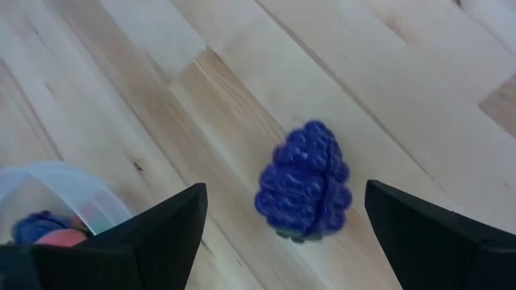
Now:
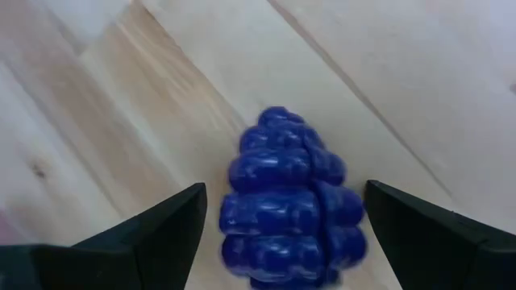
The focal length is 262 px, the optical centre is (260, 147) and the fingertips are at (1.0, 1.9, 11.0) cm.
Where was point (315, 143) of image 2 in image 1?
[334, 152]
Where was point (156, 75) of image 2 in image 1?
[222, 98]
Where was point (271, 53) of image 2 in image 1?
[302, 81]
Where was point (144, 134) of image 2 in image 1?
[212, 139]
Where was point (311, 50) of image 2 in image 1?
[331, 80]
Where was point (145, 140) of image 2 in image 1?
[212, 143]
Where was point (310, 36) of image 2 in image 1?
[331, 71]
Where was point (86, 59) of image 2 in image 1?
[173, 87]
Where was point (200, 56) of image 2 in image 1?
[253, 85]
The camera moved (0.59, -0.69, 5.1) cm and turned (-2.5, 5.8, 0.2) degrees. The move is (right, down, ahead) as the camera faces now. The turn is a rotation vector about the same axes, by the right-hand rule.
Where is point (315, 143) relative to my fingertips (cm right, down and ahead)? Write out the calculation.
Match in image 1: (334, 152)
Lens distortion: small, but there's too little parallax to triangulate reliably
Depth ≈ 9.1 cm
Right of the camera = (x - centre x) × depth / focal length = (315 - 260) × 9.1 / 262 = 1.9 cm
Down from the camera = (y - centre y) × depth / focal length = (143 - 147) × 9.1 / 262 = -0.1 cm
Offset = (right, down, depth) - fingertips = (1.9, -0.1, 9.1) - (1.0, 1.9, 11.0) = (0.9, -2.0, -1.9) cm
Between the fingers? no
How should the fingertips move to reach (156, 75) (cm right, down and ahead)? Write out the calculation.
Match in image 1: (222, 98)
Lens distortion: small
With the camera's turn undone = (222, 98) rotated by (2.5, -5.8, -0.2) degrees = (194, 85)
Shift in x = 194 - 156 = 38 px
Pixels from centre = 194 - 260 = -66 px
Depth = (focal length × move right - pixels from centre × move ahead) / shift = (262 × 0.59 - (-66) × 5.1) / 38 = (154.58 - (-336.6)) / 38 = 491.18 / 38 = 12.9 cm
Right of the camera = (x - centre x) × depth / focal length = (156 - 260) × 12.9 / 262 = -5.1 cm
Down from the camera = (y - centre y) × depth / focal length = (75 - 147) × 12.9 / 262 = -3.5 cm
Offset = (right, down, depth) - fingertips = (-5.1, -3.5, 12.9) - (1.0, 1.9, 11.0) = (-6.1, -5.4, 1.9) cm
Between the fingers? no
